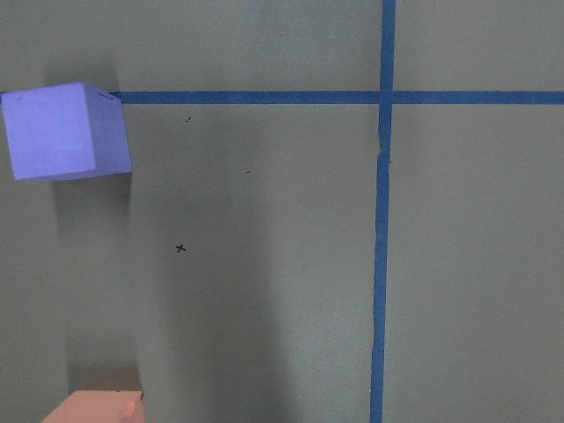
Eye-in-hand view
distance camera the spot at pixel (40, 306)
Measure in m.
Roughly 0.349 m.
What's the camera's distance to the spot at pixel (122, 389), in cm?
The depth is 35.1 cm.
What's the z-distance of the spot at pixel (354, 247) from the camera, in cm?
About 33.3 cm from the camera.
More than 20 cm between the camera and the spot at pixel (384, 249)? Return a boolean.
True
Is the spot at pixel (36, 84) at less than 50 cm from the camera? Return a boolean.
True
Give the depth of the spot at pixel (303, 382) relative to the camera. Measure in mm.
Around 343 mm.
